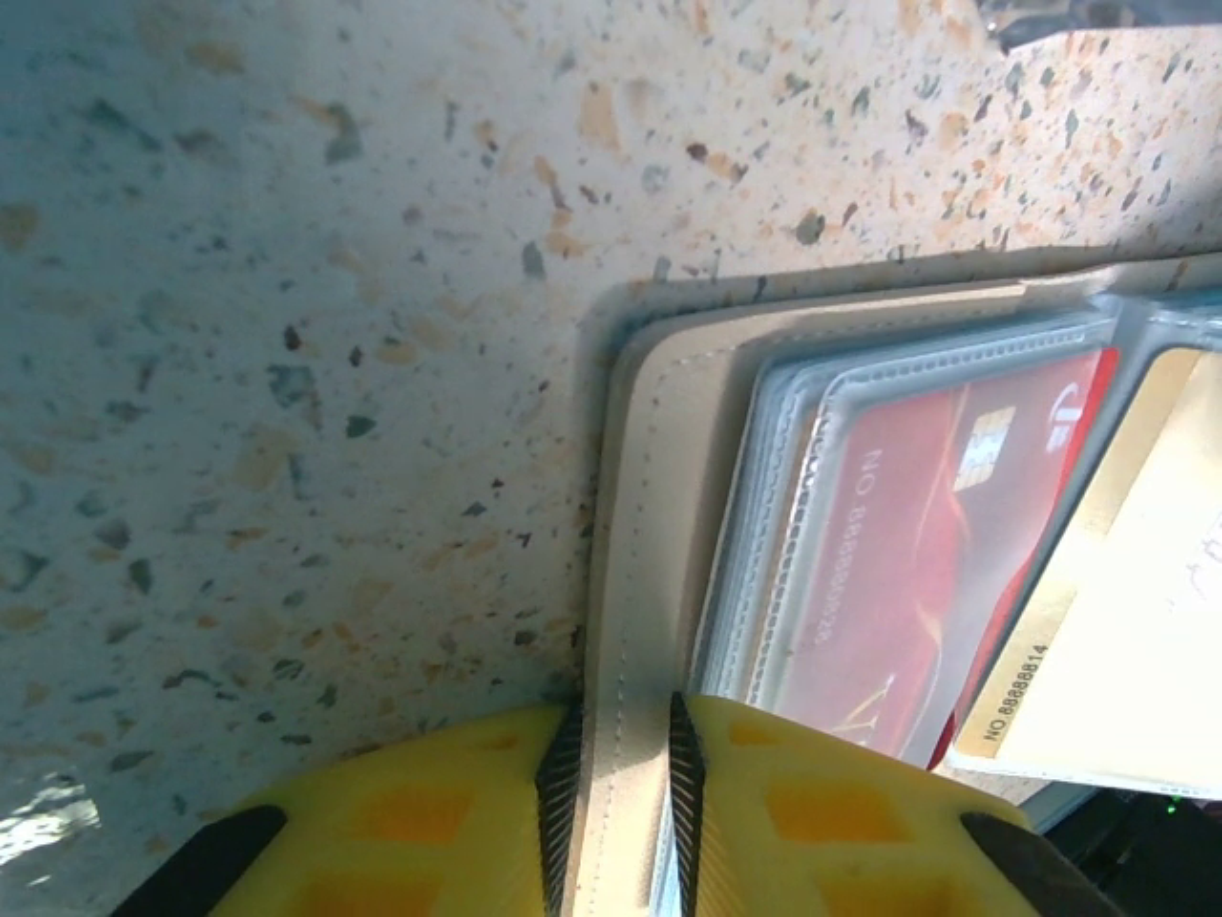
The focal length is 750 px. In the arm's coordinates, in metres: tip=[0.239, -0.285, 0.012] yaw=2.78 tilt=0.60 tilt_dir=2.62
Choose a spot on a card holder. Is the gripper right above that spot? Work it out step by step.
Card holder: at (640, 497)
Where the gripper would land: (621, 730)
Error right in the image: about 0.003 m
Error up in the image: about 0.035 m
Image right, in the arm's axes = (cos(yaw), sin(yaw)) = (cos(2.78), sin(2.78)) = (-0.935, 0.354)
Image up, in the arm's axes = (-sin(yaw), cos(yaw)) = (-0.354, -0.935)
Move = error right * image right + error up * image up = 0.003 * (-0.935, 0.354) + 0.035 * (-0.354, -0.935) = (-0.015, -0.032) m
Target = tip + move = (0.239, -0.285) + (-0.015, -0.032) = (0.224, -0.317) m
Length of the move = sqrt((-0.015)^2 + (-0.032)^2) = 0.035 m
Lined up (within 0.02 m)? 0.035 >= 0.02, so no
